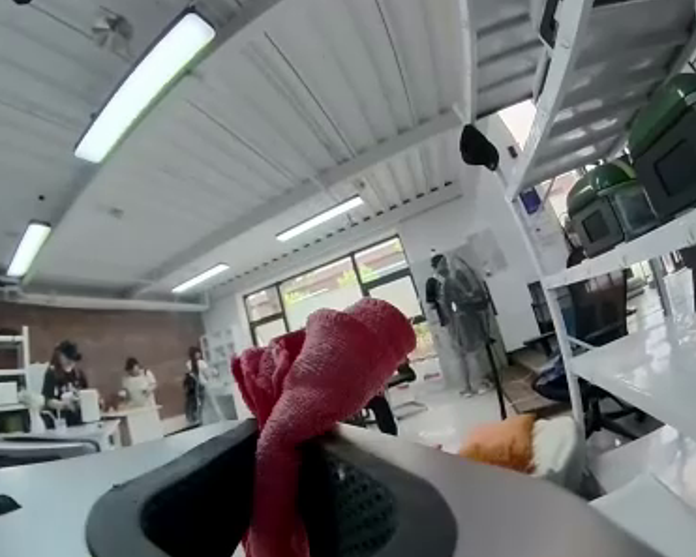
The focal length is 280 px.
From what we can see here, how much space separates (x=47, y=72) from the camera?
2.834 ft

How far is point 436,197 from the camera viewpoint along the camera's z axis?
452.6 centimetres

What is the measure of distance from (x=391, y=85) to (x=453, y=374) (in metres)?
3.371

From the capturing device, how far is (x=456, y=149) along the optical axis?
352.2 cm

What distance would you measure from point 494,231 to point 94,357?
6.449 m

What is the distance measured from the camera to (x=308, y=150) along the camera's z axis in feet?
8.975

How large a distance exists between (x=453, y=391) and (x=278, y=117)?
3745 millimetres

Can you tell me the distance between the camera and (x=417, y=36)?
1813 mm

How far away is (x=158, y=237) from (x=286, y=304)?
2.379 m

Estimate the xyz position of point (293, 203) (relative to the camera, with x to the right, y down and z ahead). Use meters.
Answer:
(-0.616, -0.889, 3.237)

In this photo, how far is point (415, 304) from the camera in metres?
4.705

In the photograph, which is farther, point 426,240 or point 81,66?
point 426,240

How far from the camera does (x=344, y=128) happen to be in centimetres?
259.7

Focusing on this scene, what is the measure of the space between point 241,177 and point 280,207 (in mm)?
675

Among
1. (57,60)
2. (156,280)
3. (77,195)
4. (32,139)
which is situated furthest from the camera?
(156,280)

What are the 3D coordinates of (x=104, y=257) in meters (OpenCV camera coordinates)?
(-3.312, -0.307, 2.979)

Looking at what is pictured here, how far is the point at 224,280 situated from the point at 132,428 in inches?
109.50

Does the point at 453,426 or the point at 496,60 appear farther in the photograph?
the point at 453,426

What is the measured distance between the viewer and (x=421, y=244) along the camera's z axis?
455.4cm

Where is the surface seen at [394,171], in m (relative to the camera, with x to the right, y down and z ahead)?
(0.642, -1.384, 3.660)

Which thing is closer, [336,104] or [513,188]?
[513,188]

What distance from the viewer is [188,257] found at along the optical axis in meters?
3.663

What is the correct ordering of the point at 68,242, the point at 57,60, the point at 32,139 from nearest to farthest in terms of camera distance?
1. the point at 57,60
2. the point at 32,139
3. the point at 68,242
